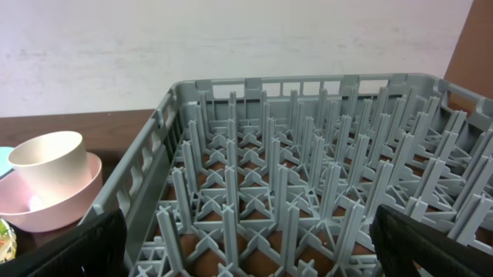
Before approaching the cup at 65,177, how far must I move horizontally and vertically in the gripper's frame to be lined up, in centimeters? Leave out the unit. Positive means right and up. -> -21.1, -9.3
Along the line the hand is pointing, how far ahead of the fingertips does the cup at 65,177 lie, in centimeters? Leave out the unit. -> 17.3
